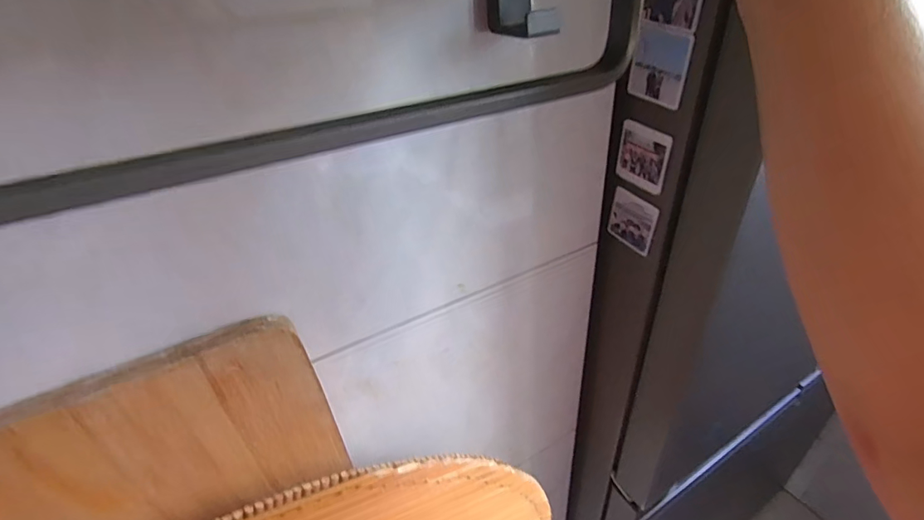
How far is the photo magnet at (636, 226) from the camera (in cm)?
42.8
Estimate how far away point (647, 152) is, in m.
0.389
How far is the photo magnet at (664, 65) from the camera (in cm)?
34.7
